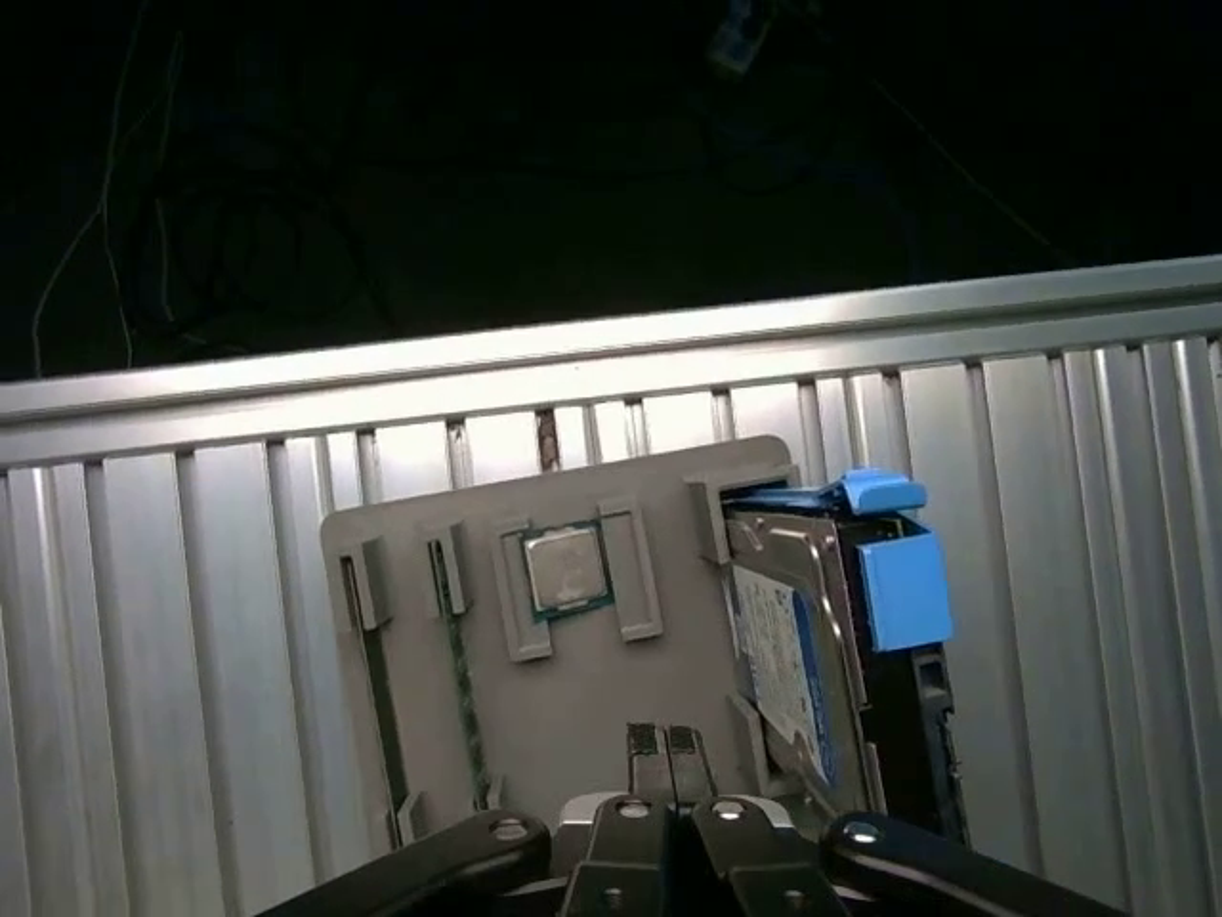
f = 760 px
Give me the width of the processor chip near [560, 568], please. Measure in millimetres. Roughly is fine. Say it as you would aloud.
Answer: Thirty-one millimetres.
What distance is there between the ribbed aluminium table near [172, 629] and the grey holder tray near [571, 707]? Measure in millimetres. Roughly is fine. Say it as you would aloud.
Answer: One hundred seventy-eight millimetres.
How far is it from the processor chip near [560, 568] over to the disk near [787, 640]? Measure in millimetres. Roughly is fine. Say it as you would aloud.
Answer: One hundred thirteen millimetres.
